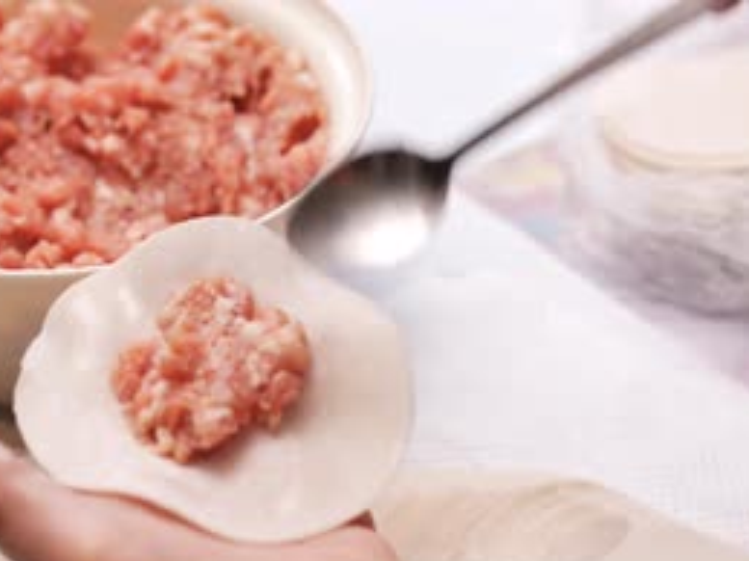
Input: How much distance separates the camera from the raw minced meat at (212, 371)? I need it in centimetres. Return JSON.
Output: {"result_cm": 51.3}
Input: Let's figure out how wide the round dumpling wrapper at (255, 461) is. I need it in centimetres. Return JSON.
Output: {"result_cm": 9.0}
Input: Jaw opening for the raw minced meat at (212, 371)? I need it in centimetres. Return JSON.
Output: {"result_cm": 4.5}
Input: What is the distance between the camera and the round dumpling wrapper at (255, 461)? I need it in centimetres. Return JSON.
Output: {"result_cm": 51.0}
